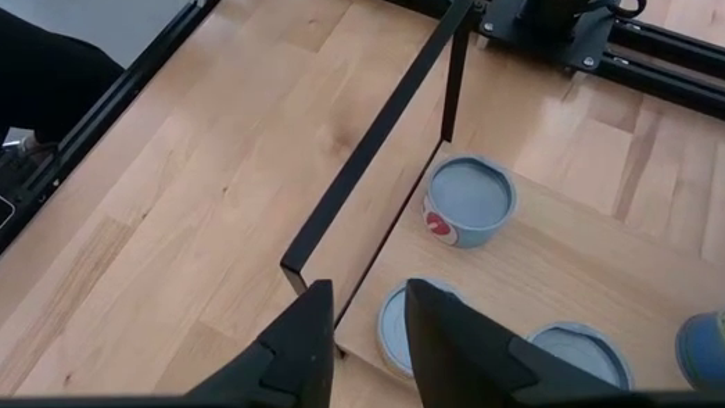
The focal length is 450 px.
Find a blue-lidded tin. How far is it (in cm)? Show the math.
Position in the image: (469, 203)
Opposite edges: (447, 243), (487, 161)
Size in pixels = sqrt((487 - 447)^2 + (243 - 161)^2) = 91 px
Actual size: about 7.0 cm
Distance from the camera = focal length * actual size / size in pixels = 450 * 7.0 / 91 = 34.6 cm
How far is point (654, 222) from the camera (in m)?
0.394
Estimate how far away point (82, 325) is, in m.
0.361
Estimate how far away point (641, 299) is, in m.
0.328
